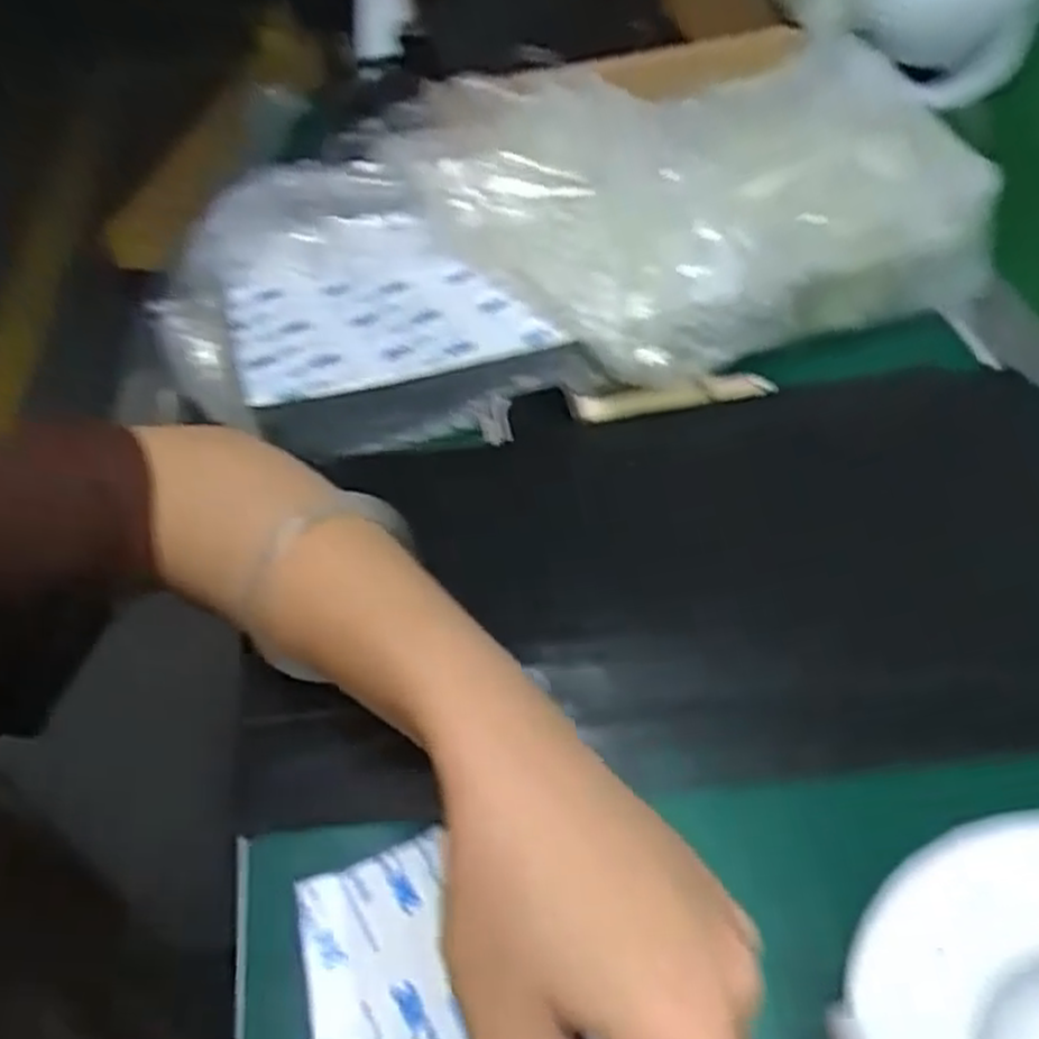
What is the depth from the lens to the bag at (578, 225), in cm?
41.3
